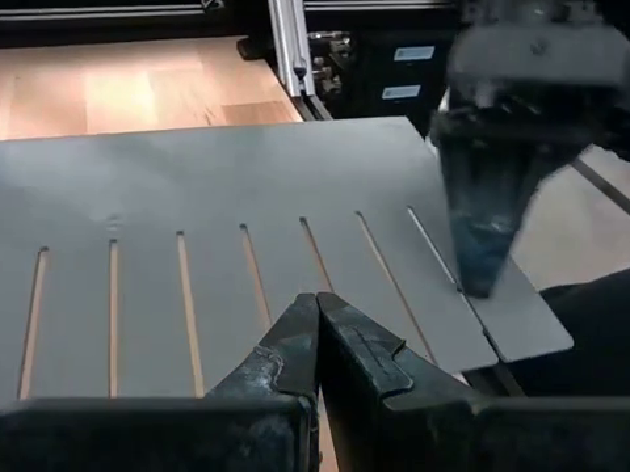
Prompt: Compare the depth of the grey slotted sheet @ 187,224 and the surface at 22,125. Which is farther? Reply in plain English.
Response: The surface at 22,125 sits farther back.

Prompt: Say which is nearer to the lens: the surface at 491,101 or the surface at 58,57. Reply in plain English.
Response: I'd say the surface at 491,101.

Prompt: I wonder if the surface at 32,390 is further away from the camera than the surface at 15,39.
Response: No.

